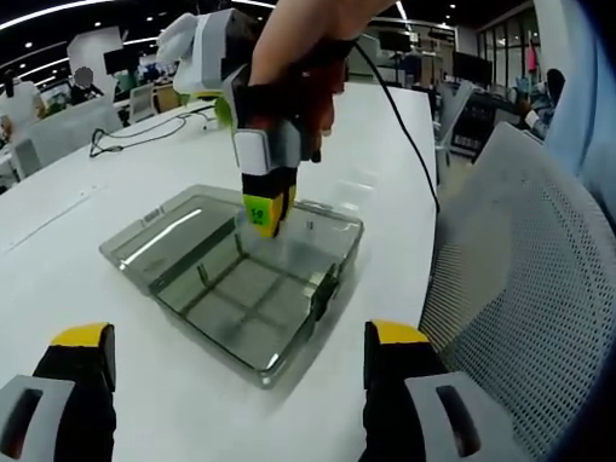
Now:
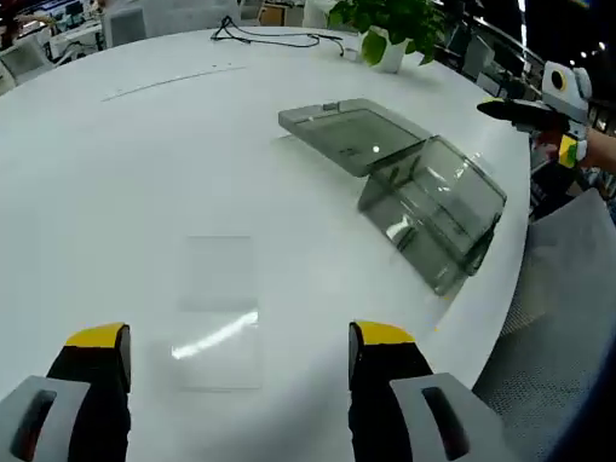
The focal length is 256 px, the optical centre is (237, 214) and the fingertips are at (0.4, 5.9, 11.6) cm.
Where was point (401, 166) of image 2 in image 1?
[210, 258]
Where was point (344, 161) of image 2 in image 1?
[142, 282]
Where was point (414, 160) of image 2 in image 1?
[233, 240]
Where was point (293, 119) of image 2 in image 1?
[112, 248]
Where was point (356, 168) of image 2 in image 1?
[146, 288]
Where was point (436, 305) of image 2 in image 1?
[266, 400]
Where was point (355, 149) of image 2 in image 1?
[159, 260]
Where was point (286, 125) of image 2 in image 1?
[108, 257]
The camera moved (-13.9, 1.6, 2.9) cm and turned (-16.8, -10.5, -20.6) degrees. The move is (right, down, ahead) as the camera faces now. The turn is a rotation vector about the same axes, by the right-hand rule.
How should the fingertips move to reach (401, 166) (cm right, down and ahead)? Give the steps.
Match in image 1: (210, 258)
Lens distortion: too large to triangulate
Depth: about 21.0 cm
Right of the camera: about 16.0 cm
Down from the camera: about -4.7 cm
From the fingertips = (right, down, depth) - fingertips = (16.0, -4.7, 21.0) - (0.4, 5.9, 11.6) = (15.6, -10.6, 9.4) cm
Would closing now pinch that exact spot? no
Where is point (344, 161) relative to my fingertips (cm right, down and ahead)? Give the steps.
Match in image 1: (142, 282)
Lens distortion: too large to triangulate
Depth: about 19.6 cm
Right of the camera: about 8.9 cm
Down from the camera: about -4.4 cm
From the fingertips = (right, down, depth) - fingertips = (8.9, -4.4, 19.6) - (0.4, 5.9, 11.6) = (8.5, -10.3, 8.0) cm
Would closing now pinch that exact spot? no
